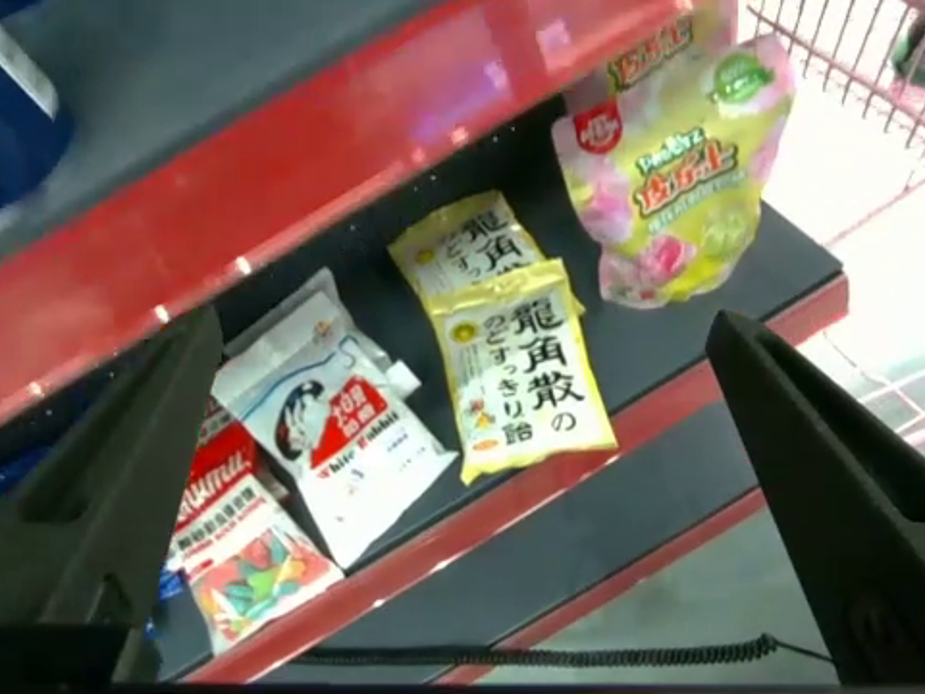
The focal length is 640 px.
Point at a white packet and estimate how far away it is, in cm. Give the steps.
Pixel: (303, 388)
Edges: (262, 337), (400, 514)
Apparent size = √((400 − 262)² + (514 − 337)²) = 224 px
Actual size ≈ 20.9 cm
Distance = focal length × actual size / apparent size = 640 × 20.9 / 224 = 59.7 cm
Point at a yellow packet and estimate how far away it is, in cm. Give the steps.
Pixel: (523, 384)
Edges: (449, 386), (586, 352)
Apparent size = √((586 − 449)² + (386 − 352)²) = 141 px
Actual size ≈ 12.2 cm
Distance = focal length × actual size / apparent size = 640 × 12.2 / 141 = 55.4 cm
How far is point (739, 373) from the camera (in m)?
0.116
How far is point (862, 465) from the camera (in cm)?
9.3
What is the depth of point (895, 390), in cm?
88.1
